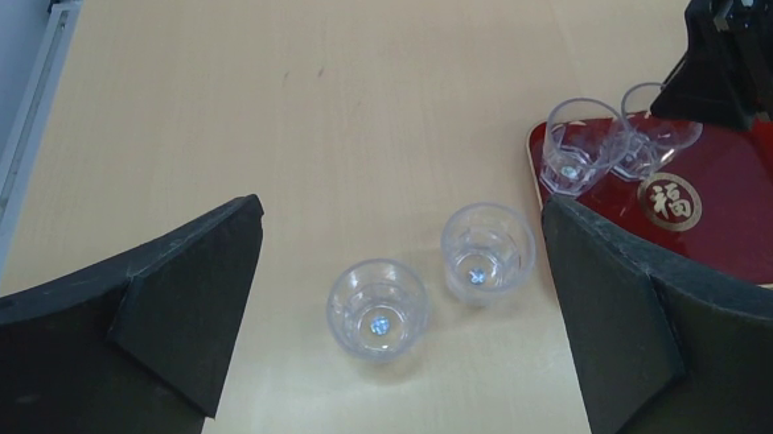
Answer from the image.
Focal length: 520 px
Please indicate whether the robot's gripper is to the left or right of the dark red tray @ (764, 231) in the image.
left
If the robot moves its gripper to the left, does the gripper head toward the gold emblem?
no
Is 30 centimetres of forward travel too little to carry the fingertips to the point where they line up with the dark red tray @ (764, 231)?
no
